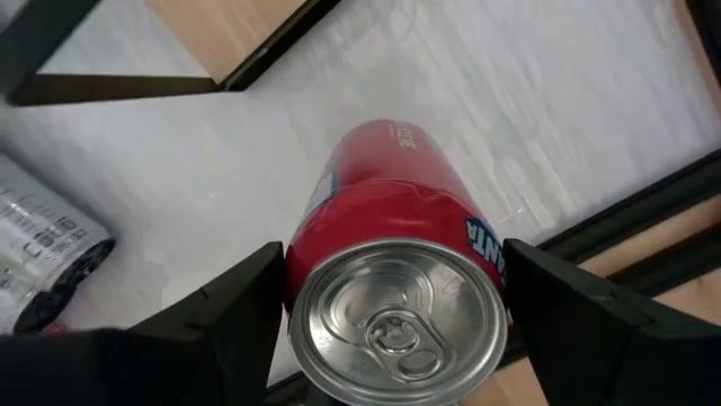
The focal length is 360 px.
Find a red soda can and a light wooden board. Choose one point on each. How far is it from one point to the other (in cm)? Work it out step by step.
Red soda can: pixel (397, 281), depth ≈ 8.6 cm
Light wooden board: pixel (221, 28), depth ≈ 21.3 cm
Offset across the image ≈ 15.3 cm
Depth offset = 21.3 − 8.6 = 12.7 cm
Straight-line distance = √(offset across the image² + depth offset²) = √(15.3² + 12.7²) = 19.9 cm
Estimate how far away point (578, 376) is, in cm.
7.1
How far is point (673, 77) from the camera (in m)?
0.245
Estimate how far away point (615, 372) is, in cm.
6.2
